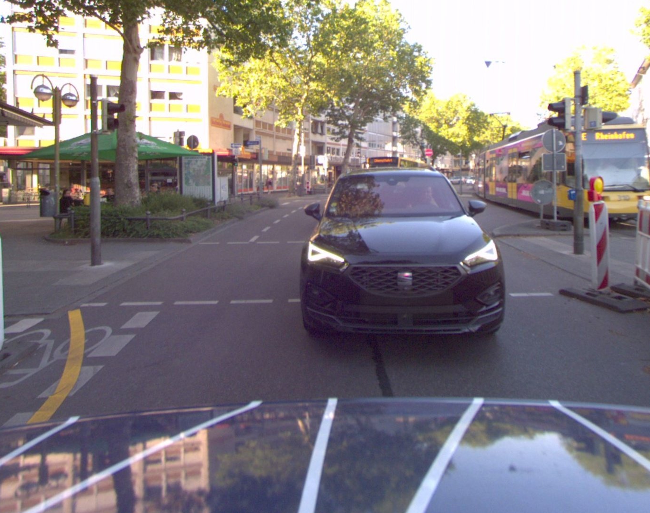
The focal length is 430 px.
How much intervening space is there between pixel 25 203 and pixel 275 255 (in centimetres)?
2727

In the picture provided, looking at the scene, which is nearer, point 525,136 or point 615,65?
point 525,136

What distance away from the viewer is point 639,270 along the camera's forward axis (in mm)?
5135

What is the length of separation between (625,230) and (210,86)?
31.5 m

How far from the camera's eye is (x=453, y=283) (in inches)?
134

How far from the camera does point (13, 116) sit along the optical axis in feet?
44.1

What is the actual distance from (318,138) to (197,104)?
25.8 metres

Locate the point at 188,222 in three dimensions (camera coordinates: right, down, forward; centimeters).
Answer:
(-360, -93, 1146)

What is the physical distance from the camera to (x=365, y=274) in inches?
139

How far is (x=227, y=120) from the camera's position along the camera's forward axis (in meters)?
34.1

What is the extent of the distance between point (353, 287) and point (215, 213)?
12.5m

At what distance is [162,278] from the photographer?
756 centimetres

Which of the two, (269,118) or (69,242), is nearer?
(69,242)

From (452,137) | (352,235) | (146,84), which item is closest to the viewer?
(352,235)

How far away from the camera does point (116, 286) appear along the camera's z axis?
23.1 feet

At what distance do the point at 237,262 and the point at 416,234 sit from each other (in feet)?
16.6

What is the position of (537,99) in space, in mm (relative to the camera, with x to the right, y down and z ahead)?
(30309, -22174, 58039)

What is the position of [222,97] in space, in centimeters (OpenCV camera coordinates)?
(-820, -1271, 3310)

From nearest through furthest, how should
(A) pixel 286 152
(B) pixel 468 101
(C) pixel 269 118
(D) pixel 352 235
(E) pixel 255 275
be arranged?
(D) pixel 352 235 < (E) pixel 255 275 < (C) pixel 269 118 < (A) pixel 286 152 < (B) pixel 468 101

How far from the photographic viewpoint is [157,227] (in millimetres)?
10419

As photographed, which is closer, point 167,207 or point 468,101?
point 167,207

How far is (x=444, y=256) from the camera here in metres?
3.74

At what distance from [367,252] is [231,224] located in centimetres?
1082
